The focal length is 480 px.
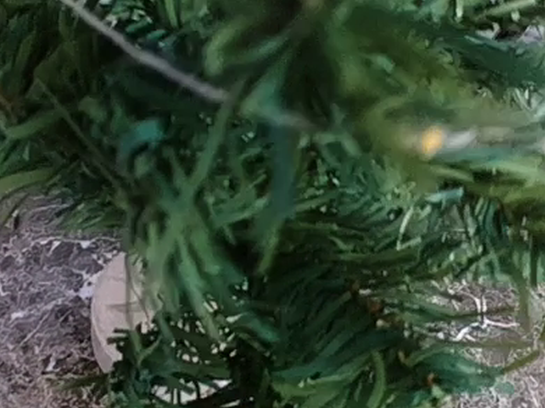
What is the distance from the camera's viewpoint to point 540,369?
0.391 metres

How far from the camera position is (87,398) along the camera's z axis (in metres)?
0.266

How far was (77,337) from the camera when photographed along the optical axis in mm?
287

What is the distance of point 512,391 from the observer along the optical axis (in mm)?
368

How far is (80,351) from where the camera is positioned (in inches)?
11.10

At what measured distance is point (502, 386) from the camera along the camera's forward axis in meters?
0.369

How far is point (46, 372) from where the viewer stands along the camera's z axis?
10.46 inches
